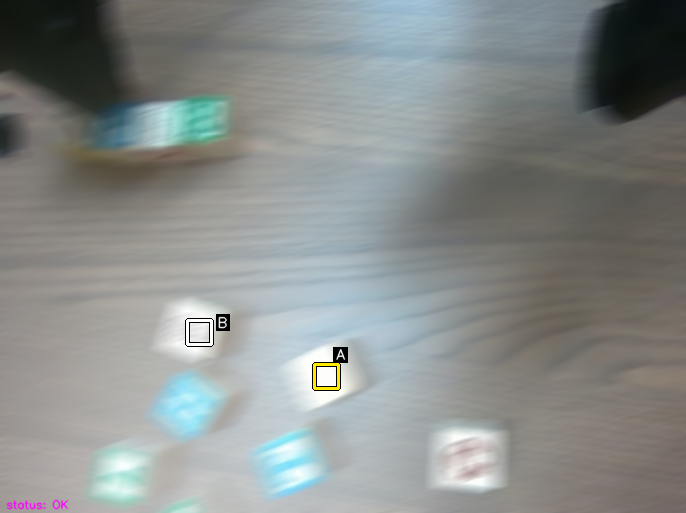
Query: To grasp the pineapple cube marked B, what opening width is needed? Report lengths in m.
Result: 0.040 m
